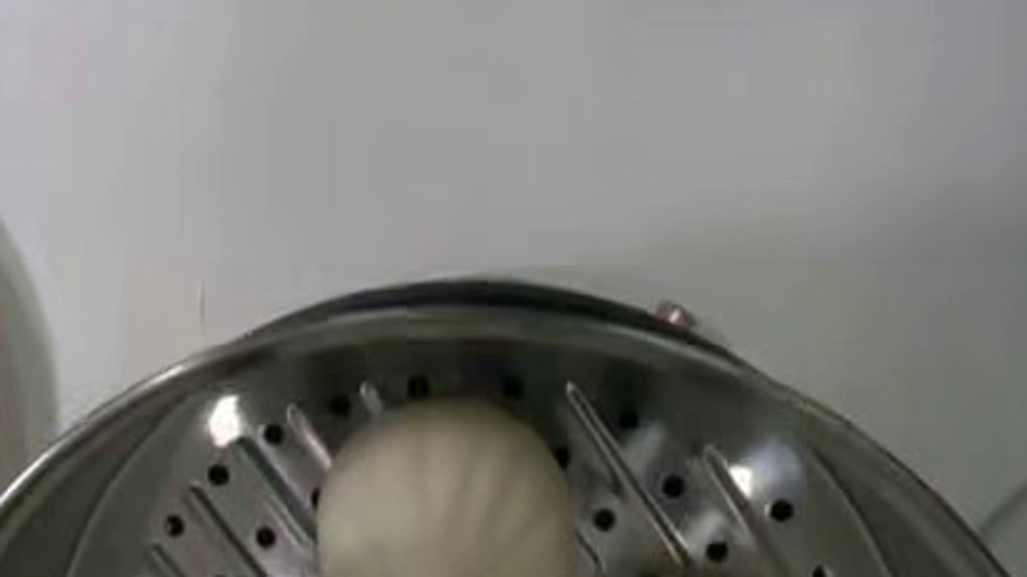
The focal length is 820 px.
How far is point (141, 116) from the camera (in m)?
0.38
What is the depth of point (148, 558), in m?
0.27
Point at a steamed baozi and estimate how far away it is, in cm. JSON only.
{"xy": [446, 540], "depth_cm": 23.8}
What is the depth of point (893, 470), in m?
0.17
